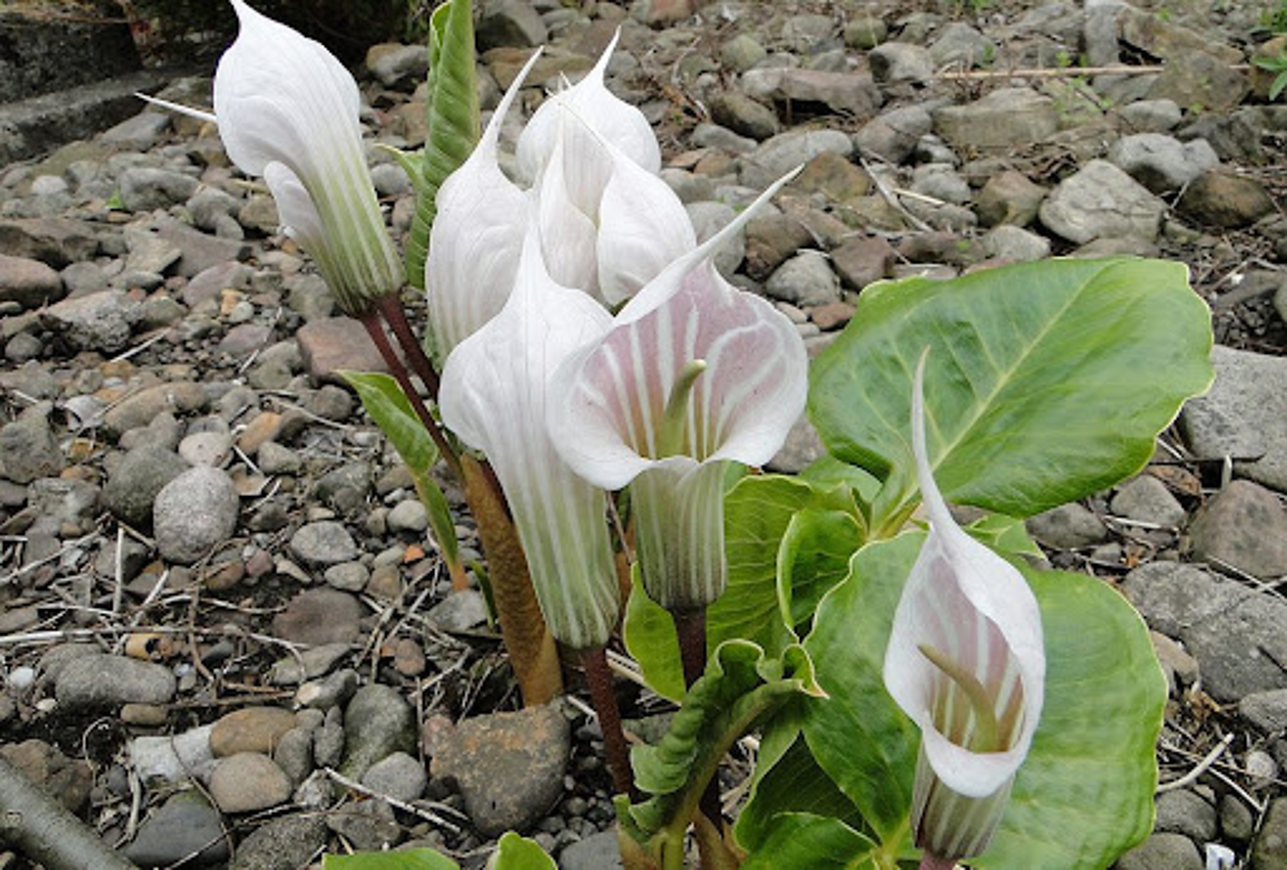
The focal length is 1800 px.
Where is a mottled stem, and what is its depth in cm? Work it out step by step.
Location: (692, 675)
Edges: (687, 609), (715, 828)
Size in the image = sqrt((715 - 687)^2 + (828 - 609)^2) = 221 px
Actual size ≈ 5.6 cm
Distance = focal length * actual size / size in the image = 1800 * 5.6 / 221 = 45.6 cm
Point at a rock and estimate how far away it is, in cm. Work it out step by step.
Location: (506, 765)
Edges: (433, 775), (569, 750)
Size in the image = sqrt((569 - 433)^2 + (775 - 750)^2) = 138 px
Actual size ≈ 4.5 cm
Distance = focal length * actual size / size in the image = 1800 * 4.5 / 138 = 58.7 cm
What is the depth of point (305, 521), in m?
0.731
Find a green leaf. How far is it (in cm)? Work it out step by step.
Location: (1016, 380)
Edges: (810, 416), (1207, 340)
Size in the image = sqrt((1207 - 810)^2 + (416 - 340)^2) = 404 px
Actual size ≈ 11.4 cm
Distance = focal length * actual size / size in the image = 1800 * 11.4 / 404 = 50.8 cm
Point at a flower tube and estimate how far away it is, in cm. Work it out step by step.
Location: (679, 411)
Edges: (649, 592), (770, 189)
Size in the image = sqrt((770 - 649)^2 + (592 - 189)^2) = 421 px
Actual size ≈ 9.7 cm
Distance = focal length * actual size / size in the image = 1800 * 9.7 / 421 = 41.5 cm
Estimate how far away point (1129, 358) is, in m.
0.484
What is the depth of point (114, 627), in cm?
67.5
